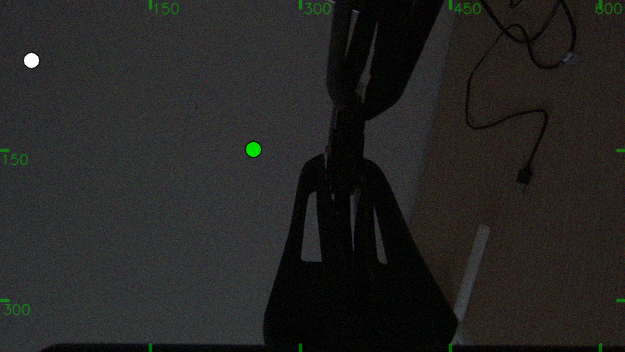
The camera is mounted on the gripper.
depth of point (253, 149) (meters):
0.471
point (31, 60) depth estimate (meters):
0.390
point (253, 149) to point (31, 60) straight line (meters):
0.291
